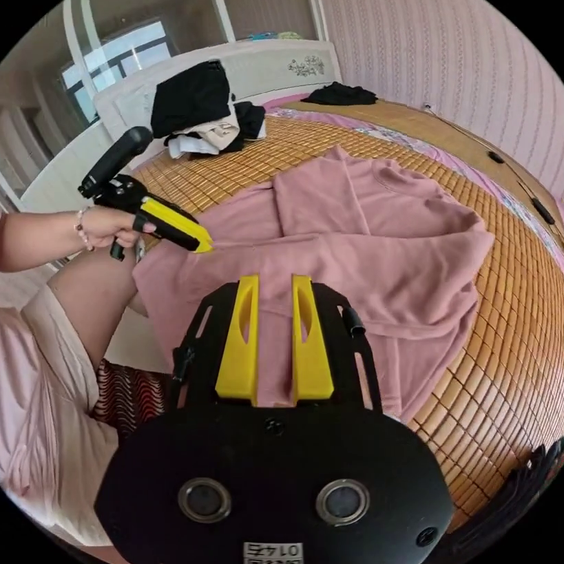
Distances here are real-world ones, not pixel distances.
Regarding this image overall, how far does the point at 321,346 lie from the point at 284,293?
0.593ft

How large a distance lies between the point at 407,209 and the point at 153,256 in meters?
0.52

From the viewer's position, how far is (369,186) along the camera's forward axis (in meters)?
0.37

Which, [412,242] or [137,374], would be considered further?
[137,374]

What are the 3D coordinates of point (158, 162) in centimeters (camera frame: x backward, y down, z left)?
(-69.3, -56.0, 58.4)

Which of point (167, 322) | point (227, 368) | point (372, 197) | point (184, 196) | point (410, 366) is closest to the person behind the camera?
point (227, 368)

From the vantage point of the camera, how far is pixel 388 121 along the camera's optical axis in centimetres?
65.5

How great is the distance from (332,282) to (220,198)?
33.0cm

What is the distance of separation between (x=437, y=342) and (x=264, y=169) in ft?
1.71

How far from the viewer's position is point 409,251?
10.34 inches

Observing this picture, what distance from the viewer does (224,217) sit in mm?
360

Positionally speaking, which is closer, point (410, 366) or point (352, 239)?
point (410, 366)

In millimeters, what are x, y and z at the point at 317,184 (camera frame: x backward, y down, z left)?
(-363, -200, -73)

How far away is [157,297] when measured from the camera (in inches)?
11.47

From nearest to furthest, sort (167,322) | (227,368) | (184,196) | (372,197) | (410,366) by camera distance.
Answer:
1. (227,368)
2. (410,366)
3. (167,322)
4. (372,197)
5. (184,196)

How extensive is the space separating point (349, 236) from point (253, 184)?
279mm

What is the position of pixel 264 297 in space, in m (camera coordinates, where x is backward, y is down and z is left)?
(-0.255, 0.021, 0.023)

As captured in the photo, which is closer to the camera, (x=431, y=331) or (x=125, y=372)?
(x=431, y=331)

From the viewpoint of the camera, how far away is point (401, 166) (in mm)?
415

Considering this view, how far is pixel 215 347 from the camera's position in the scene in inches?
2.89

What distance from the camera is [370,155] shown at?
17.89 inches

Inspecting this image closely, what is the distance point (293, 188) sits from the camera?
14.15 inches

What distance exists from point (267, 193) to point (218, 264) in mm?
192
